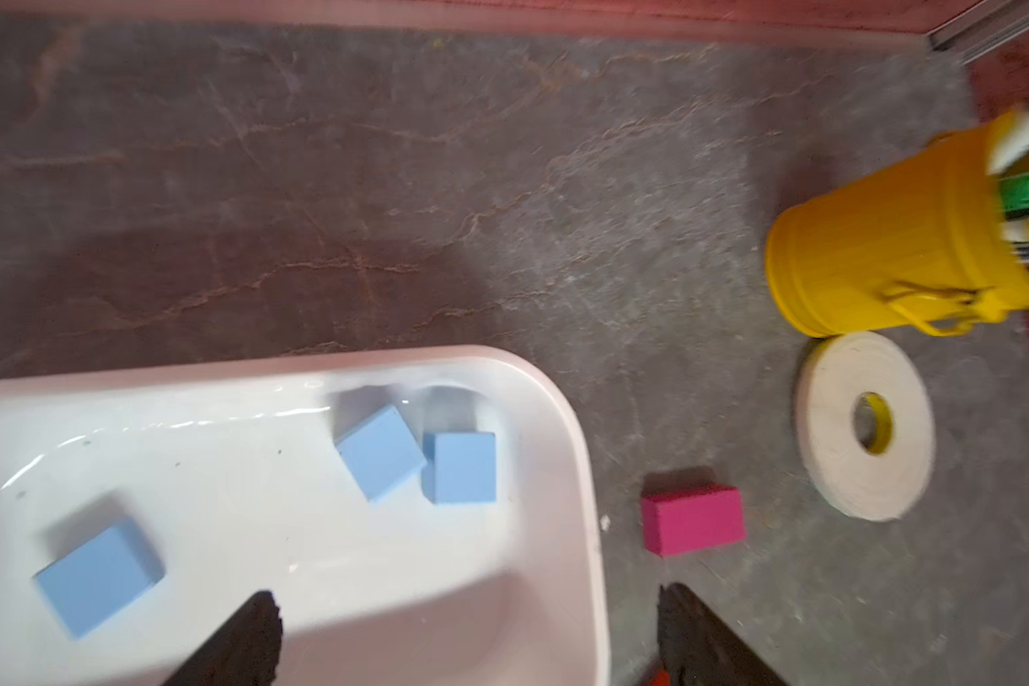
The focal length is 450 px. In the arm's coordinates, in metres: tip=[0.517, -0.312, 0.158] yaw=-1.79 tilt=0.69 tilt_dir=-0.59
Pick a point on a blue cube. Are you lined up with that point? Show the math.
Blue cube: at (459, 479)
Where the gripper would land, going straight down: (391, 510)
Offset right in the image ≈ 0.026 m
Offset up in the image ≈ 0.015 m
Image right, in the arm's axes = (cos(yaw), sin(yaw)) = (cos(-1.79), sin(-1.79)) = (-0.217, -0.976)
Image up, in the arm's axes = (-sin(yaw), cos(yaw)) = (0.976, -0.217)
Move = offset right × image right + offset up × image up = 0.026 × (-0.217, -0.976) + 0.015 × (0.976, -0.217) = (0.009, -0.029) m
New position = tip + move = (0.517, -0.312) + (0.009, -0.029) = (0.526, -0.341) m
Distance to move = √(0.009² + (-0.029)²) = 0.030 m
Lined up (within 0.02 m)? 0.030 ≥ 0.02, so no
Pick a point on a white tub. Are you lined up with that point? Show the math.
White tub: at (445, 632)
Where the gripper would land, going straight down: (391, 510)
Offset right in the image ≈ 0.029 m
Offset up in the image ≈ -0.056 m
Image right, in the arm's axes = (cos(yaw), sin(yaw)) = (cos(-1.79), sin(-1.79)) = (-0.217, -0.976)
Image up, in the arm's axes = (-sin(yaw), cos(yaw)) = (0.976, -0.217)
Move = offset right × image right + offset up × image up = 0.029 × (-0.217, -0.976) + (-0.056) × (0.976, -0.217) = (-0.061, -0.016) m
New position = tip + move = (0.517, -0.312) + (-0.061, -0.016) = (0.456, -0.328) m
Distance to move = √((-0.061)² + (-0.016)²) = 0.063 m
Lined up (within 0.02 m)? 0.063 ≥ 0.02, so no
